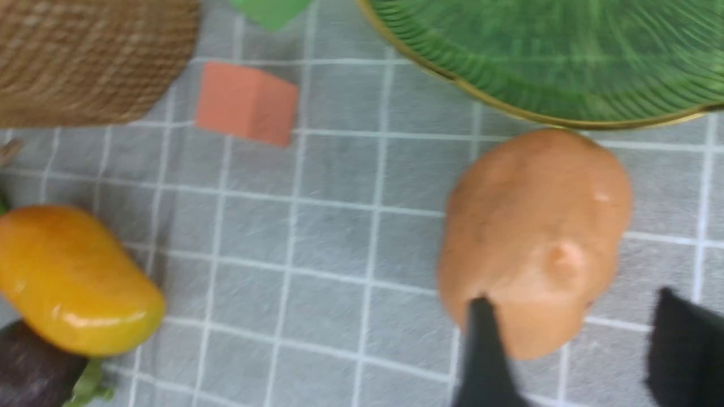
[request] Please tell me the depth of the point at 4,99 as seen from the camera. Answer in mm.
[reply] About 275 mm.
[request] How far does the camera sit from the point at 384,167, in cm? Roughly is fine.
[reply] About 27 cm.
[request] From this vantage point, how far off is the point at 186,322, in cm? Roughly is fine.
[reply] About 31 cm.
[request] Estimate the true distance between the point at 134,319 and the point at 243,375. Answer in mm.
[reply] About 67 mm.
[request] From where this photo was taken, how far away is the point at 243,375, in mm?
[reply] About 291 mm.
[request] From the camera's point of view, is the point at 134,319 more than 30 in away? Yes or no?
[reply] No.
